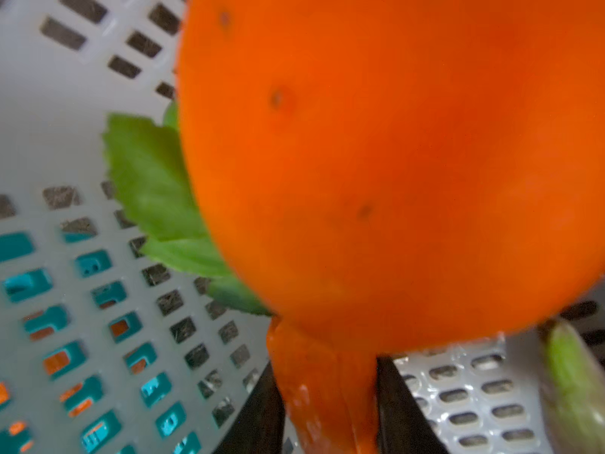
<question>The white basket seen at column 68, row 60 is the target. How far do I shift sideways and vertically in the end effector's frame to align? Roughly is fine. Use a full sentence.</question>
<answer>In the gripper frame, pointing the fingers straight at the white basket seen at column 68, row 60 calls for a shift of 7 cm left and 9 cm up.</answer>
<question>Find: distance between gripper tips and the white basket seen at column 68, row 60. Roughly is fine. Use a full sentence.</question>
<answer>Right now, the white basket seen at column 68, row 60 is 12 cm from the gripper tips.</answer>
